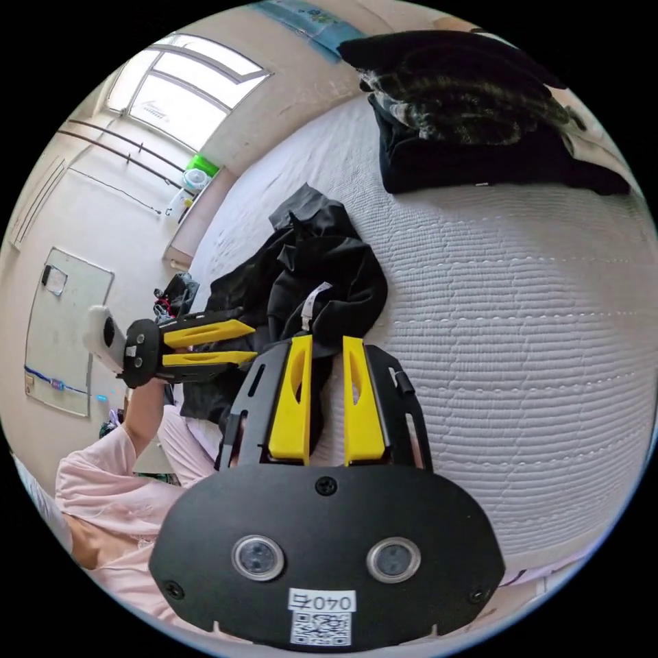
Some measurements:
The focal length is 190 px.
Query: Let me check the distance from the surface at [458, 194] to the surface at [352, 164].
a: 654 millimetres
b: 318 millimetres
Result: b
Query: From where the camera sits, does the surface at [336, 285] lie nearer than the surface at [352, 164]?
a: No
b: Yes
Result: b
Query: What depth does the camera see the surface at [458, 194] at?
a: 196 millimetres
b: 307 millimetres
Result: a
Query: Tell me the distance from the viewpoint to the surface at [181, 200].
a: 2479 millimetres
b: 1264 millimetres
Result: b
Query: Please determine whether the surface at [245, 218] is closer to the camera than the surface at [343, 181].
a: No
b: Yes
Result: a
